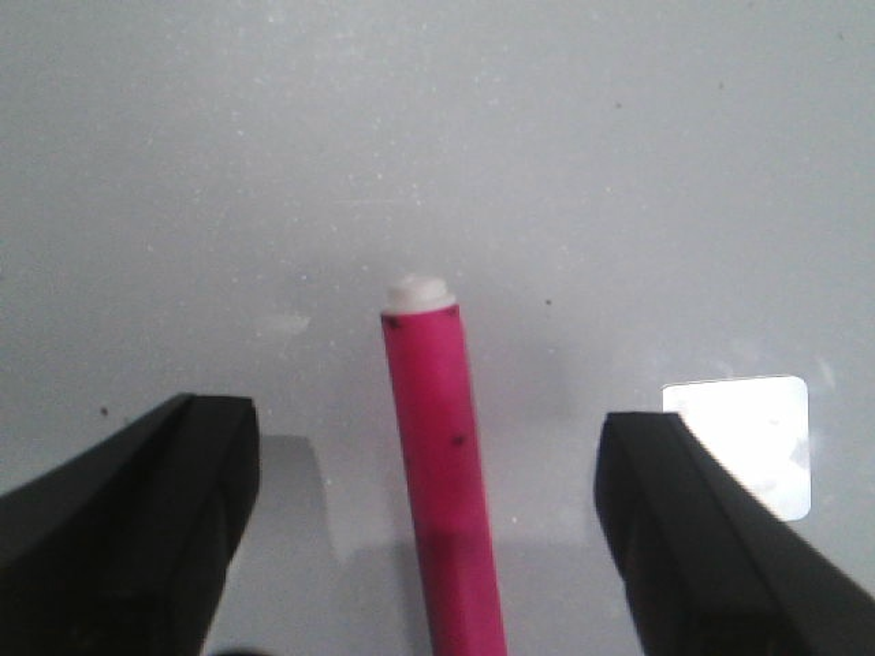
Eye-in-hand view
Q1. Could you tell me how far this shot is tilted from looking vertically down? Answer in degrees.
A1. 7°

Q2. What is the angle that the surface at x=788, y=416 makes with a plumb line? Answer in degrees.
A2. 89°

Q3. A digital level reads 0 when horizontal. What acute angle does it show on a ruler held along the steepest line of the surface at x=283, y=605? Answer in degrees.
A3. 0°

